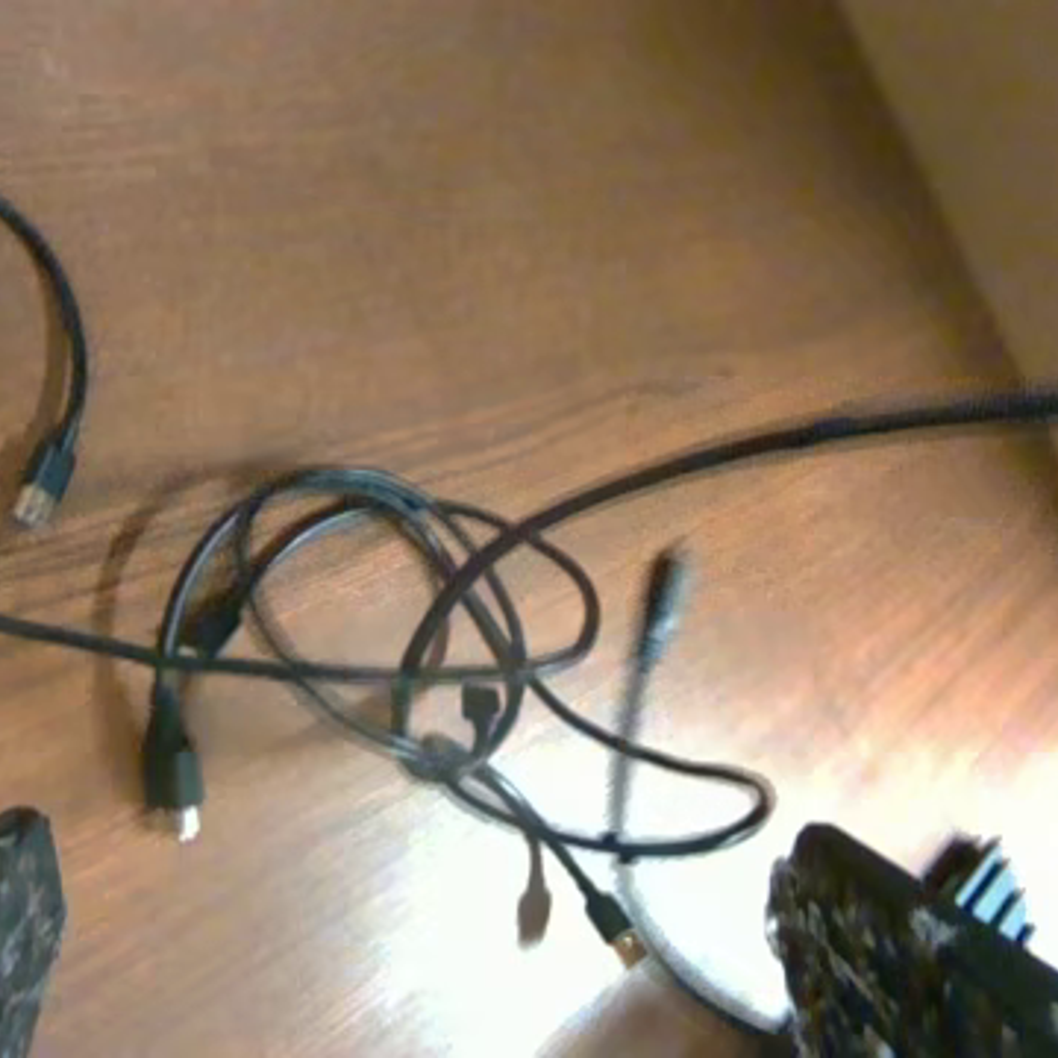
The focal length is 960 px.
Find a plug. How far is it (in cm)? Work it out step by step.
Location: (48, 468)
Edges: (29, 528), (61, 437)
Apparent span = sqrt((61 - 29)^2 + (528 - 437)^2) = 96 px
Actual span: about 3.5 cm
Distance from the camera = focal length * actual span / apparent span = 960 * 3.5 / 96 = 35.0 cm
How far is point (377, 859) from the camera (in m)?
0.377
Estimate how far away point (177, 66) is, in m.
0.430
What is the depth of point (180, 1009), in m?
0.324
